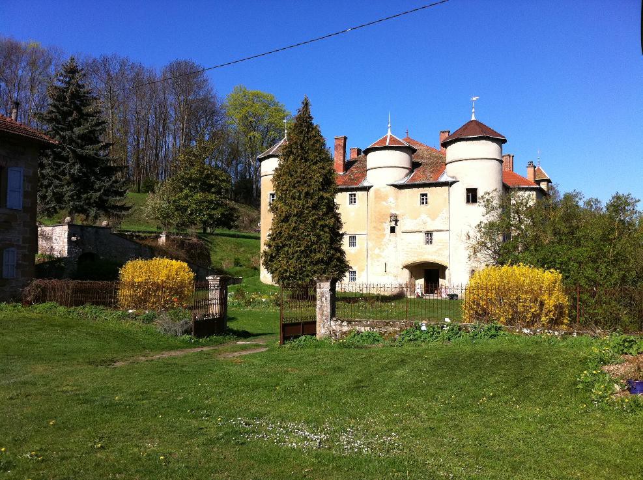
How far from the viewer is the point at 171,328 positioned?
1681cm

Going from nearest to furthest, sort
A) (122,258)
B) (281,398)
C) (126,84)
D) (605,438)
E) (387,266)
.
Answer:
(605,438) < (281,398) < (122,258) < (387,266) < (126,84)

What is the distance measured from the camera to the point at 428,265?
37.5 metres

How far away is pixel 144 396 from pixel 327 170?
889 inches

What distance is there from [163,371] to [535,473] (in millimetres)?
8452

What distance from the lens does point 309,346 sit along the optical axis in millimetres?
14609

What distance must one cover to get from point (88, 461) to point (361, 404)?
426cm

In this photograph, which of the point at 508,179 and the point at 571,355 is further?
the point at 508,179

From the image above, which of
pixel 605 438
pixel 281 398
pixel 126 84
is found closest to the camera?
pixel 605 438

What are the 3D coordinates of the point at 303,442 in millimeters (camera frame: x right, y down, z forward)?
(-245, 2717, 6836)

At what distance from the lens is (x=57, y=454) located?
624 centimetres

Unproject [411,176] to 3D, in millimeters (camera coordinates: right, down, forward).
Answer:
(6724, -4775, 38125)

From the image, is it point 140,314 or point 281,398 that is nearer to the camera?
point 281,398

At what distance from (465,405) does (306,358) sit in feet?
17.0

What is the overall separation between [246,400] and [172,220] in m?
39.3

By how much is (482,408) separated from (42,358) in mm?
10543

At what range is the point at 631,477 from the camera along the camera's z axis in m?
5.44

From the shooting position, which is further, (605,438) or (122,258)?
(122,258)

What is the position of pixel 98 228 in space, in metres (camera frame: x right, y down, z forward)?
(-13.41, -0.71, 30.69)

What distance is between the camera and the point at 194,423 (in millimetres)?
7676

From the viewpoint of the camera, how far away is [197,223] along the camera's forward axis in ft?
158

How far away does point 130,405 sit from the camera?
341 inches

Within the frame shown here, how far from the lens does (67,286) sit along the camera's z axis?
19.3 m
